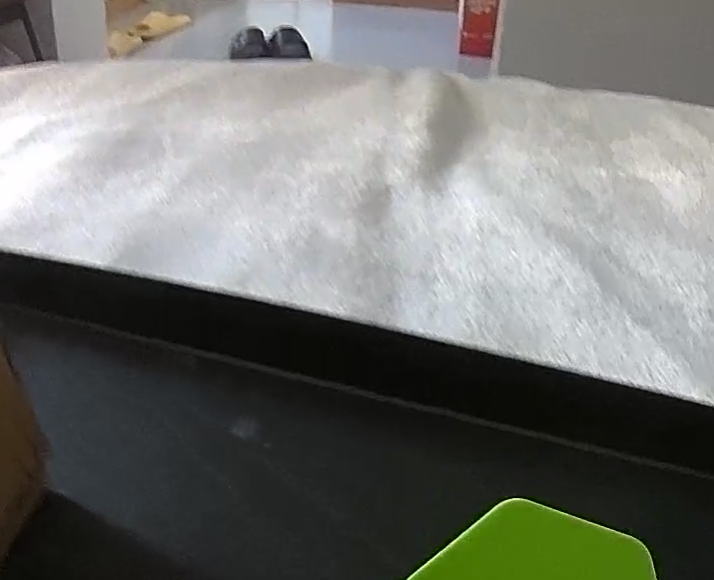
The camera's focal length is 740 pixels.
For my depth test, please say which of pixel [541, 294] and the black tray at [358, 360] is the farther object.
Pixel [541, 294].
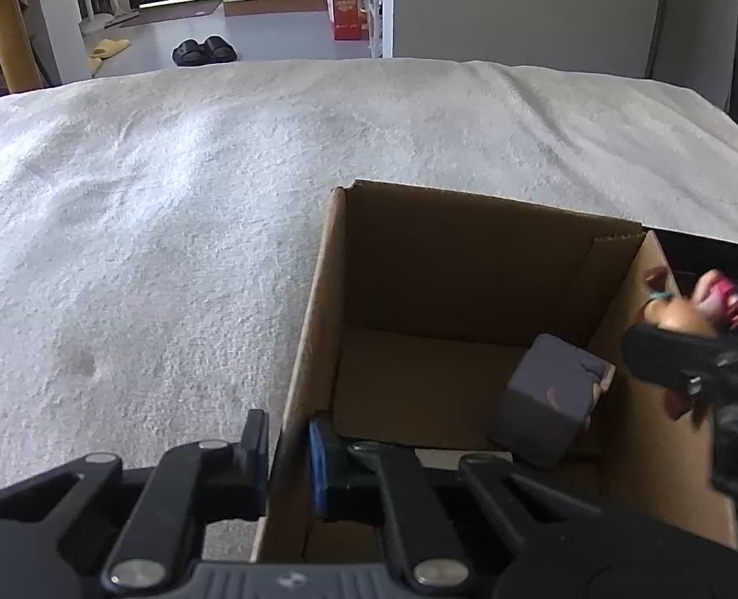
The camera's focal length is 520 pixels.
For my depth test, please say which of the grey block toy at [550, 401] and pixel [550, 128] is the farther object.
Pixel [550, 128].
